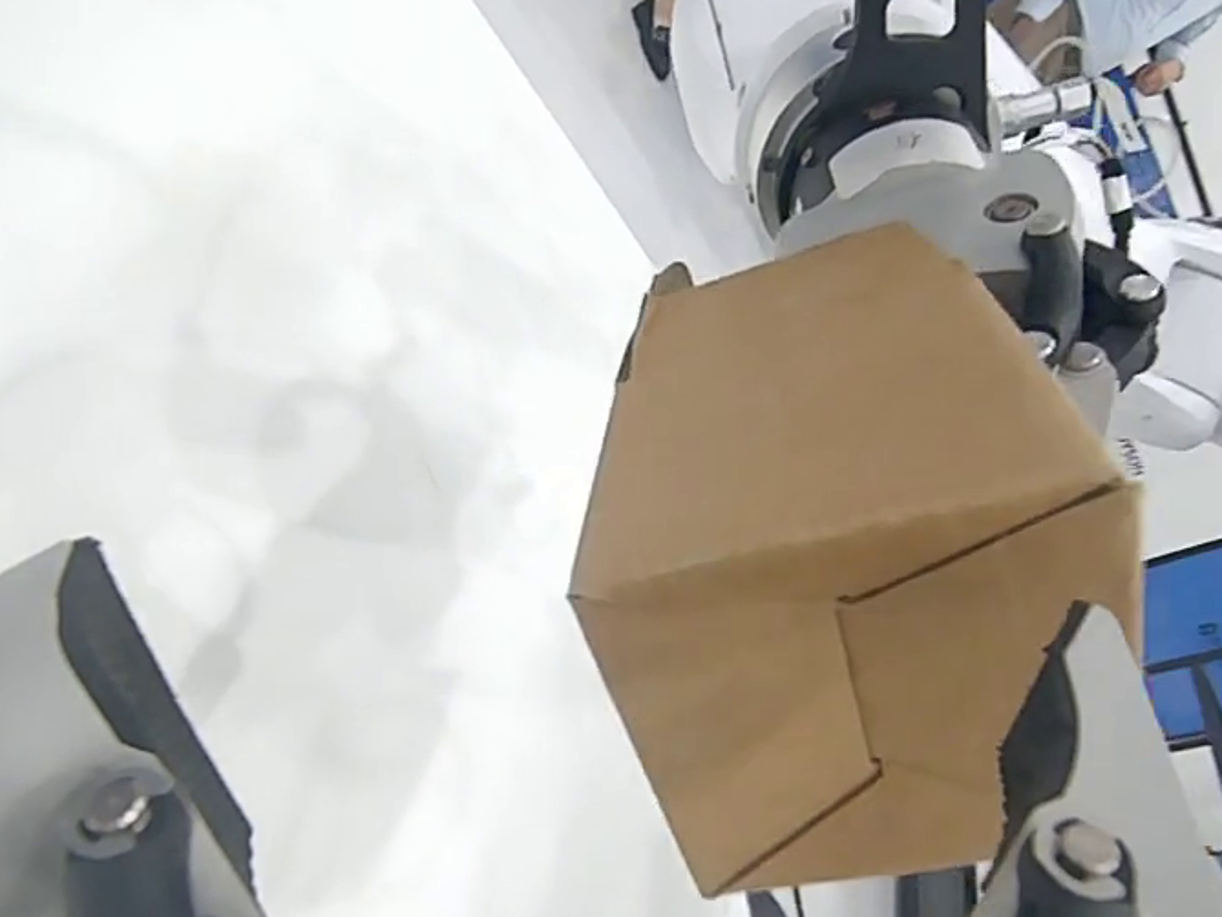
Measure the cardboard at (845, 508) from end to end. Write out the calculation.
True span ≈ 13.1 cm
Edge pixels: (791, 259), (925, 869)
Apparent span = sqrt((925 - 791)^2 + (869 - 259)^2) = 625 px
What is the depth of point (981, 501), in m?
0.118
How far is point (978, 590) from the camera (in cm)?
12.5
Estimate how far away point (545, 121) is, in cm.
61.1
